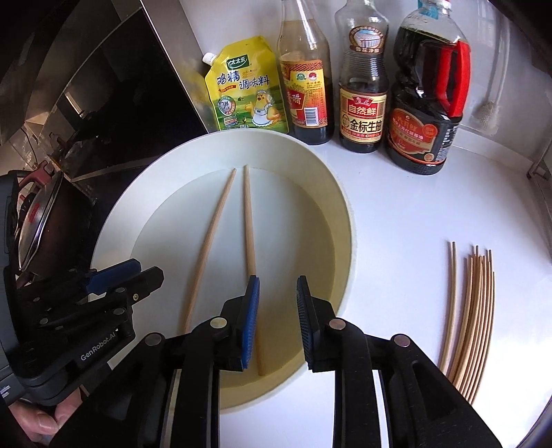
Is the surface at (405, 248) out past 30 cm from the camera? Answer in JSON.

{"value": false}

closest to cam between the surface at (240, 372) and the surface at (183, 190)? Answer in JSON.

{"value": "surface at (240, 372)"}

Depth reading at the surface at (331, 219) in centimetres? Answer in JSON.

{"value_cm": 19.3}

Which is further off, the surface at (329, 144) or the surface at (144, 189)? Answer in JSON.

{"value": "surface at (329, 144)"}

What's the as-the-crow-flies distance from the surface at (331, 219) to the surface at (240, 372) in centimetres? Answer in JSON.

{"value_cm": 16.2}

How far from the camera would you say the surface at (262, 187) is in centimetres? Answer in JSON.

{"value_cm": 24.5}

Please estimate how far the surface at (262, 187) lies from the surface at (405, 248). Give it in centimetres. Answer in JSON.

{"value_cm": 17.8}

Between the surface at (183, 190) and the surface at (329, 144), how far is it in centimetres? Answer in JSON.

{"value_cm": 22.7}

